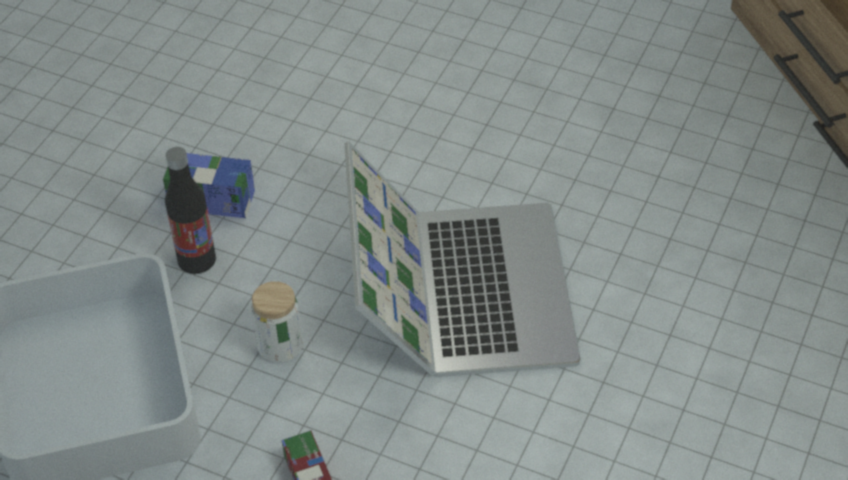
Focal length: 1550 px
**Question:** depth from camera for the bottle at (188, 216)
I need it in feet.
**Answer:** 7.4 ft

**Question:** Find the depth of the jar at (276, 321). I need it in feet.
**Answer:** 7.1 ft

**Question:** Say how far the bottle at (188, 216) is from the surface at (501, 300). I need it in feet.
**Answer:** 1.6 ft

**Question:** Give the depth of the box at (222, 183) relative to the camera. I need it in feet.
**Answer:** 7.8 ft

**Question:** Quick one: the surface at (92, 90) or the surface at (285, 357), which is farther out from the camera?
**Answer:** the surface at (92, 90)

**Question:** How far from the camera would you say the surface at (501, 300) is (feet)?
**Answer:** 7.6 ft

